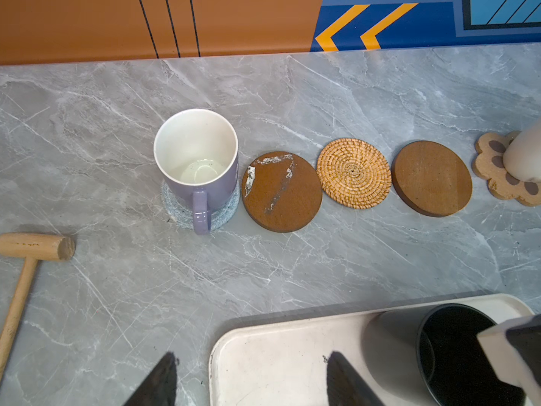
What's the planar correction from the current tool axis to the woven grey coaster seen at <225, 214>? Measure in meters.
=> Left by 0.038 m / down by 0.053 m.
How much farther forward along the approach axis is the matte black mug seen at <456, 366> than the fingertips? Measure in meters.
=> About 0.094 m.
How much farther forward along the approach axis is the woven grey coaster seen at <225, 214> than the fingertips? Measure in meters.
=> About 0.238 m.
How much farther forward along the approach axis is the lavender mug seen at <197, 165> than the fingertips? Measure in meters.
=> About 0.281 m.
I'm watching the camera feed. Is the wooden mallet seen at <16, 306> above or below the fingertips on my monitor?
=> Above.
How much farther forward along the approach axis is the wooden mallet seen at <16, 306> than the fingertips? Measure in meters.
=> About 0.147 m.
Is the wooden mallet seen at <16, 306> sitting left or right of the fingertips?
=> Left.
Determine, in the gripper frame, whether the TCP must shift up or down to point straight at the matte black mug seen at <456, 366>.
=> Down.
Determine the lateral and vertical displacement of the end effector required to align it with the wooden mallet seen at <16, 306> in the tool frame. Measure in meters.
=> Left by 0.259 m / down by 0.113 m.
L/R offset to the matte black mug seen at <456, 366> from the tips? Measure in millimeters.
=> Right by 191 mm.
